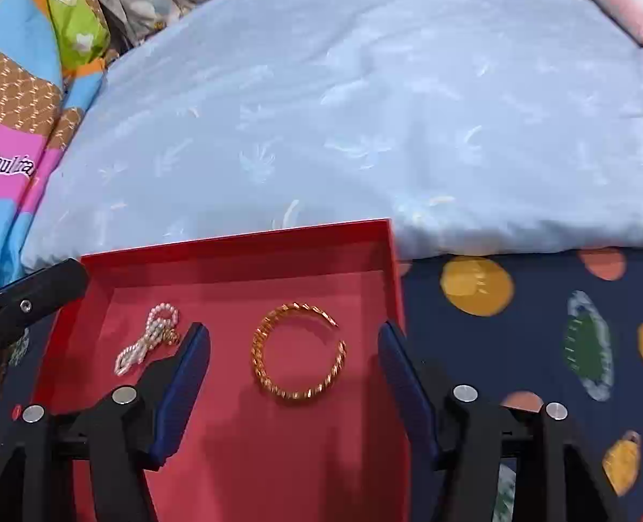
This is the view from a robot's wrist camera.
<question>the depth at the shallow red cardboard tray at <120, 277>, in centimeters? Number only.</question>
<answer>23.2</answer>
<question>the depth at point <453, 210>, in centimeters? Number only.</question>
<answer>19.1</answer>
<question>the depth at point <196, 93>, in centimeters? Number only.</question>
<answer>35.1</answer>
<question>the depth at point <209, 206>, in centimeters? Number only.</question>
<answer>23.6</answer>
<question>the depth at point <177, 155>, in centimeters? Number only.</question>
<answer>28.2</answer>
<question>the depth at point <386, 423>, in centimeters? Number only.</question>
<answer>16.4</answer>
